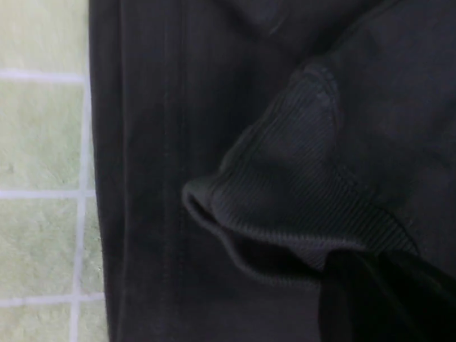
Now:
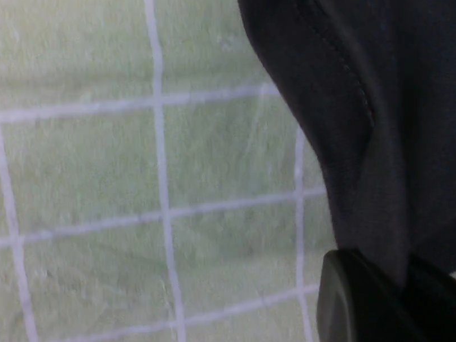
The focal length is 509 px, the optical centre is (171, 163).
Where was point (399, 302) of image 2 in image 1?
on the gripper
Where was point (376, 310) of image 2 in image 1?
on the gripper
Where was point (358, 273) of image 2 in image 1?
on the gripper
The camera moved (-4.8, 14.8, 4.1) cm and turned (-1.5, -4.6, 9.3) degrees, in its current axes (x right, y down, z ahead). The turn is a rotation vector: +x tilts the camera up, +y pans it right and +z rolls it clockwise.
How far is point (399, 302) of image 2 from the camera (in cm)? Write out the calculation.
In image 1: it moves with the camera, so can't triangulate
Depth ~ 9.5 cm
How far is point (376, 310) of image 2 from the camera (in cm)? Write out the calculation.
In image 1: it moves with the camera, so can't triangulate
Depth ~ 9.1 cm
